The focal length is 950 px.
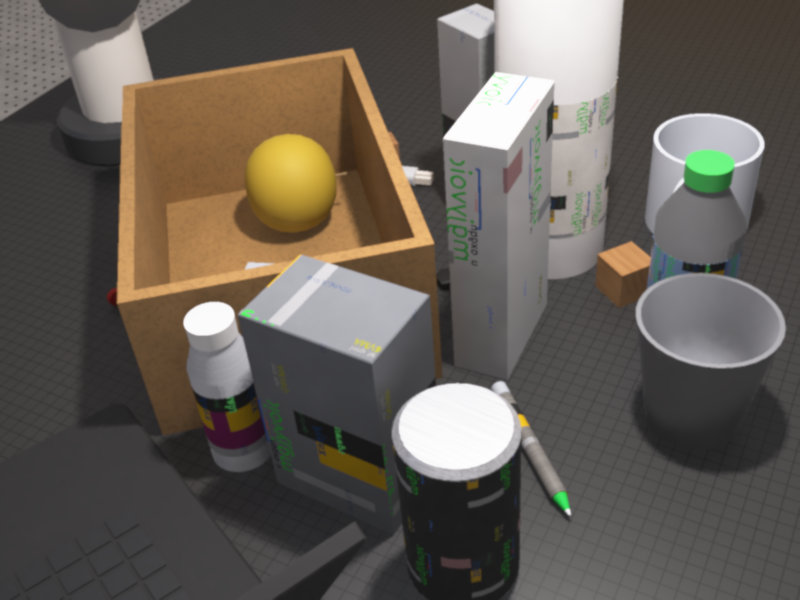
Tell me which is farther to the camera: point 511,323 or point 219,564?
point 511,323

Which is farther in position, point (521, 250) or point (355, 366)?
point (521, 250)

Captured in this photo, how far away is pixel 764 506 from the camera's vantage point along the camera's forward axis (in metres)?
0.58

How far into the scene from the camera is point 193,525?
0.58 meters

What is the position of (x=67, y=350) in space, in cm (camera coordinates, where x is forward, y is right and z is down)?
(73.4, -25.7, 3.9)

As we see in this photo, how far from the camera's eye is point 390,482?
21.73 inches

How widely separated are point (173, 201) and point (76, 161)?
0.485 ft

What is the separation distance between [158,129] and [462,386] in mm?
452

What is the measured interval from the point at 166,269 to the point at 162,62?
43.3 centimetres

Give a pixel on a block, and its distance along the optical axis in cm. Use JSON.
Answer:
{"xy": [623, 273], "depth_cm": 70.7}

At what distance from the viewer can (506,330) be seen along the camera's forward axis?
644 mm

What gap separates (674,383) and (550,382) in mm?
113

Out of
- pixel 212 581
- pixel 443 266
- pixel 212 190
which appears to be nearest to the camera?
pixel 212 581

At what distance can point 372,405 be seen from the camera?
50.9cm

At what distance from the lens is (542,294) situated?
713mm

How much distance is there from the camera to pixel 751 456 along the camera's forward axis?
0.61 metres

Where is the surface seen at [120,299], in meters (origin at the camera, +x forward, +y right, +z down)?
(0.584, -0.172, 0.000)

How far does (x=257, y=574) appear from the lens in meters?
0.57
